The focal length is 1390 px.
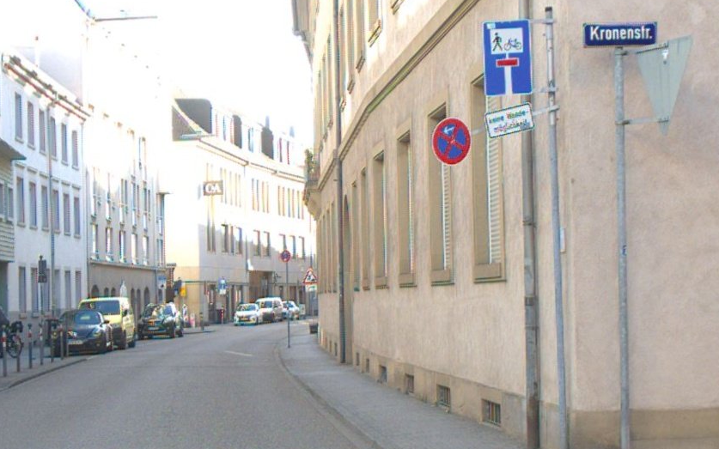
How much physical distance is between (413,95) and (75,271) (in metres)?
40.7

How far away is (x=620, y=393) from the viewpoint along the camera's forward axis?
40.9 ft

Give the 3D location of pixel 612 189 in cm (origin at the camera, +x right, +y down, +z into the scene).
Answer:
(221, -29, 1253)

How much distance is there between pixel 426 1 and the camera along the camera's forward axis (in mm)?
19884

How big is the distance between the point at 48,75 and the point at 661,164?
53598mm

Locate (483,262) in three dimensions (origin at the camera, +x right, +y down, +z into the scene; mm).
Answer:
(1446, 425, 16538)

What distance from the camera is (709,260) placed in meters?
12.6

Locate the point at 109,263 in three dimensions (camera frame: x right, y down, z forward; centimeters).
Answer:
(-1215, 179, 6685)

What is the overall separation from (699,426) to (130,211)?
6295cm

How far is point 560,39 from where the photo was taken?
12.9m

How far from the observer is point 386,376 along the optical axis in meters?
24.8

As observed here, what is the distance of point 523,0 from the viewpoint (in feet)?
42.8

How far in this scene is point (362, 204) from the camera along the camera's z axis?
2839 cm

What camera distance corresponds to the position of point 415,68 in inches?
820

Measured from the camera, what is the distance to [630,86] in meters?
12.6

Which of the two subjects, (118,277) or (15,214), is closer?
(15,214)

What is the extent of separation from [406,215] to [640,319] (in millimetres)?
9939

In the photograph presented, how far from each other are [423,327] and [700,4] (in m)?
8.59

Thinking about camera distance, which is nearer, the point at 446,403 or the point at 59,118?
the point at 446,403

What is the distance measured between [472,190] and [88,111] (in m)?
48.8

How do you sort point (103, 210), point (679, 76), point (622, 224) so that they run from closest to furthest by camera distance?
point (679, 76)
point (622, 224)
point (103, 210)

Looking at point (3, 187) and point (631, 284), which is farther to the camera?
point (3, 187)

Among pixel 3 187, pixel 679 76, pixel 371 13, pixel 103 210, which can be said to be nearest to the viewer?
pixel 679 76
